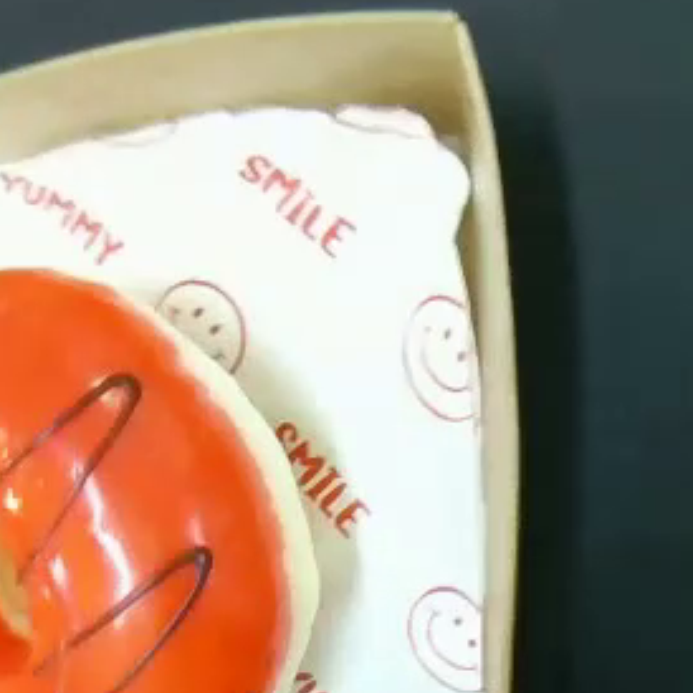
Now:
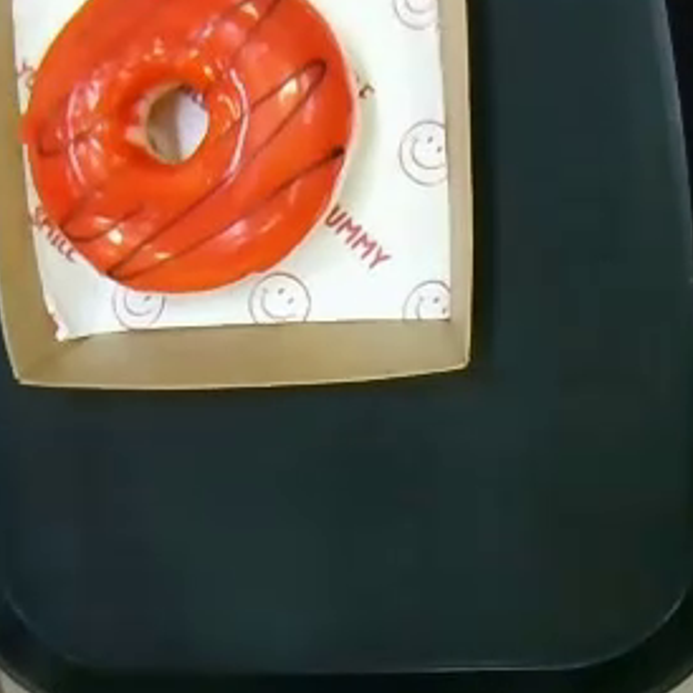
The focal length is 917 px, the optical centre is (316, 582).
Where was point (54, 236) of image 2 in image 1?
out of view
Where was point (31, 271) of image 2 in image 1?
out of view
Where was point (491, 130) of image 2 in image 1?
[569, 591]
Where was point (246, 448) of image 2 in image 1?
out of view
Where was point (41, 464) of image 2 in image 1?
out of view
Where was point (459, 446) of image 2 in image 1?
out of view
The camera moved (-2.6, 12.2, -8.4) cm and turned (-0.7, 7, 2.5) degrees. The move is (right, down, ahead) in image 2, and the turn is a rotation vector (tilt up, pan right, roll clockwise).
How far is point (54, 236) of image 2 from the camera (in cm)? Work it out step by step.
In image 1: out of view, so can't triangulate
Depth ~ 25.1 cm
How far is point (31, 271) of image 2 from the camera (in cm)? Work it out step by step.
In image 1: out of view, so can't triangulate
Depth ~ 25.3 cm
